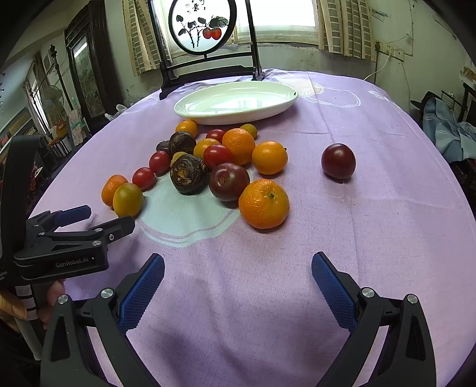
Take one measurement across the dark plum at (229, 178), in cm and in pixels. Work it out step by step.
True size ≈ 3.6 cm
Edge pixels: (216, 197), (238, 166)
Size in pixels = √((238 − 216)² + (197 − 166)²) = 38 px
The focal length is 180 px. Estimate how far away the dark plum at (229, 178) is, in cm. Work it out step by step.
Depth = focal length × true size ÷ size in pixels = 180 × 3.6 ÷ 38 = 17.1 cm
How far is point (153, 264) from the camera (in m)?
0.10
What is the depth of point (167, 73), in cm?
52.9
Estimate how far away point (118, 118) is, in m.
0.47
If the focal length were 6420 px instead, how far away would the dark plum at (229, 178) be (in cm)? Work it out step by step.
Depth = focal length × true size ÷ size in pixels = 6420 × 3.6 ÷ 38 = 608.2 cm
